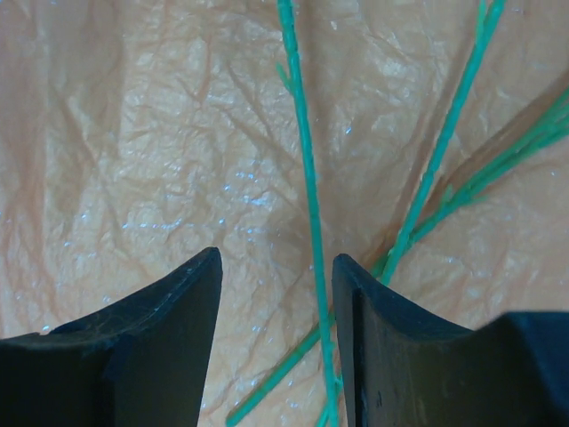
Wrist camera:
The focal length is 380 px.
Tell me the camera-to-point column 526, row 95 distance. ~15.8 cm
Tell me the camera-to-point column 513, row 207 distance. ~16.8 cm
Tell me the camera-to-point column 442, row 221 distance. ~17.3 cm
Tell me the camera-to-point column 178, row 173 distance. ~18.4 cm
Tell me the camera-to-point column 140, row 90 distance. ~17.7 cm
